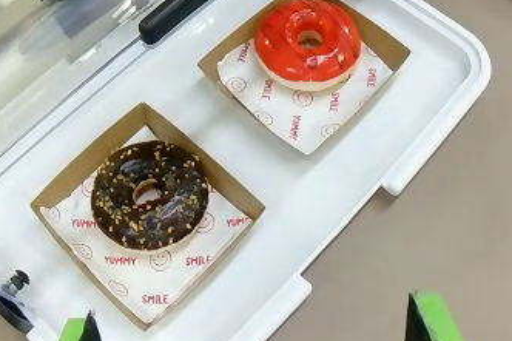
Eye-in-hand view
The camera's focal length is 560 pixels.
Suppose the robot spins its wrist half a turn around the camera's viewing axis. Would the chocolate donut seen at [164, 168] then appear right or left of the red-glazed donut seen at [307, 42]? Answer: Right.
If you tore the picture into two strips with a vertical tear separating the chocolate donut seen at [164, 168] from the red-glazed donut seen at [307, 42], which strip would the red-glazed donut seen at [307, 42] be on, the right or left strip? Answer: Right.
